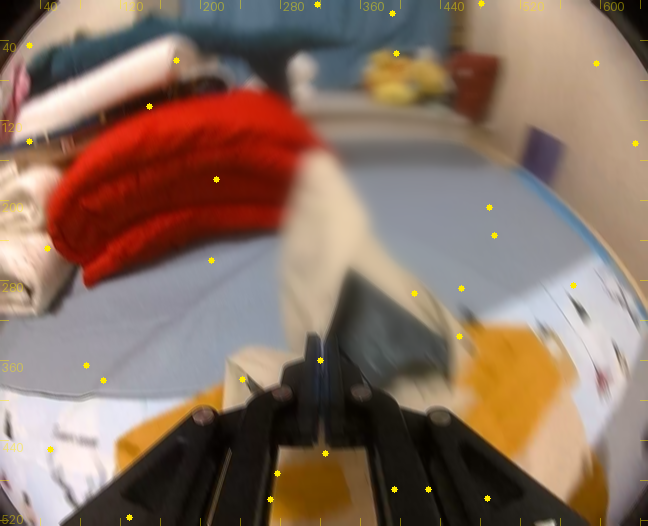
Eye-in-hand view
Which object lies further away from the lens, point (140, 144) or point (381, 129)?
Point (381, 129)
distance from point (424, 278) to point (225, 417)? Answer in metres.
0.377 m
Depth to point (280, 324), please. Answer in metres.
0.335 m
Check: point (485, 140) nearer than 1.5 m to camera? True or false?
True
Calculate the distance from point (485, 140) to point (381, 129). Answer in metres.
0.600 m
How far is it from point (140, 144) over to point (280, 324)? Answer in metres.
0.344 m
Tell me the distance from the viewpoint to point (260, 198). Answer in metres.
0.442 m
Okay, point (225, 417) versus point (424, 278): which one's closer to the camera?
Point (225, 417)
